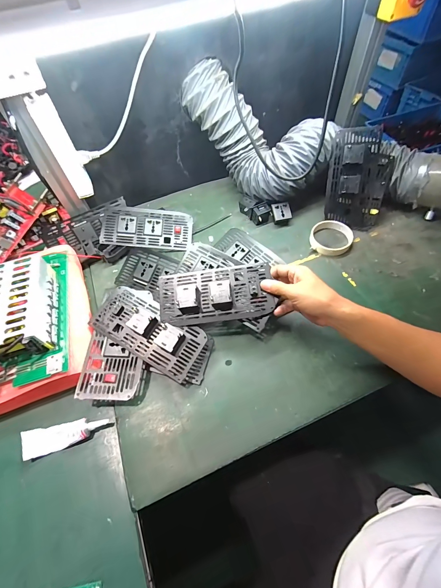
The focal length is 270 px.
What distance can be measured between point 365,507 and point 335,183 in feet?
1.92

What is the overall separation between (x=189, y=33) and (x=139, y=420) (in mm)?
650

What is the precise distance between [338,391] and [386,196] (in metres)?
0.44

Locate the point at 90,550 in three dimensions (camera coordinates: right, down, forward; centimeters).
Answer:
(-16.2, 31.9, 33.8)

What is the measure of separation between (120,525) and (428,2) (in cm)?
258.7

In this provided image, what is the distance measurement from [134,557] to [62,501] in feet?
0.40

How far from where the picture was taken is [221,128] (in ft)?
1.86

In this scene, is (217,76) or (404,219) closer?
(217,76)

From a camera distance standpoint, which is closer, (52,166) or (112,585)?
(112,585)

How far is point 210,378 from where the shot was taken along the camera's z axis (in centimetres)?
44.2

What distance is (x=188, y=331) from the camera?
1.480 ft

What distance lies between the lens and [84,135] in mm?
542

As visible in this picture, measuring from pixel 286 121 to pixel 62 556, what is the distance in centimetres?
89.8

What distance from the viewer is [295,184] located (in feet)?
1.87

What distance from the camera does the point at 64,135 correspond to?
1.645 ft

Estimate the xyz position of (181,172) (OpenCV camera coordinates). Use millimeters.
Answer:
(-99, -304, 683)

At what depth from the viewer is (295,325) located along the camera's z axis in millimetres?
484

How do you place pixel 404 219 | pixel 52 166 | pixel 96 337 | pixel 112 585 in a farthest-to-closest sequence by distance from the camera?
pixel 404 219 → pixel 52 166 → pixel 96 337 → pixel 112 585

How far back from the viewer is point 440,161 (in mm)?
521

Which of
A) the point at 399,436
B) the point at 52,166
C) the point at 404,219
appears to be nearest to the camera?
the point at 52,166

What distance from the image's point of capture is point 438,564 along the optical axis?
0.721 ft

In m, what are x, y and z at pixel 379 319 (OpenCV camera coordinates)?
(0.215, 0.034, 0.368)

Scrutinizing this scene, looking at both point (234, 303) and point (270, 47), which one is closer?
point (234, 303)
